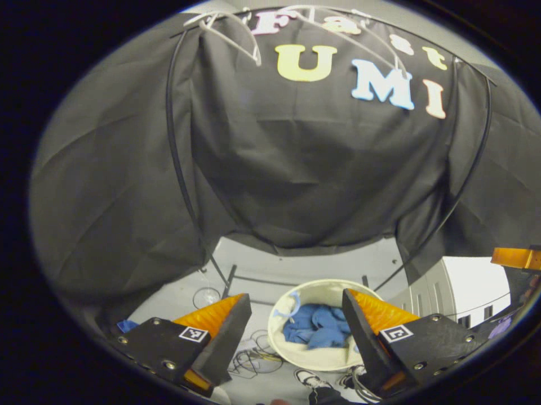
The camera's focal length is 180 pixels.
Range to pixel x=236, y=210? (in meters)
1.149
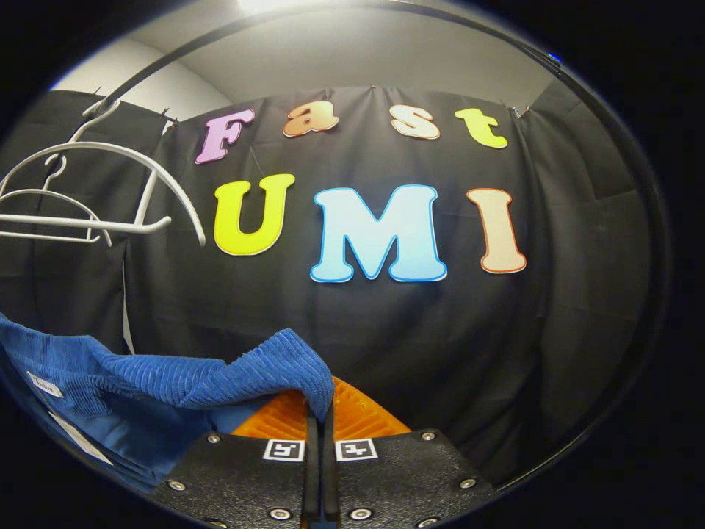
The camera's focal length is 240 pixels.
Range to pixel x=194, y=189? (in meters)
0.787
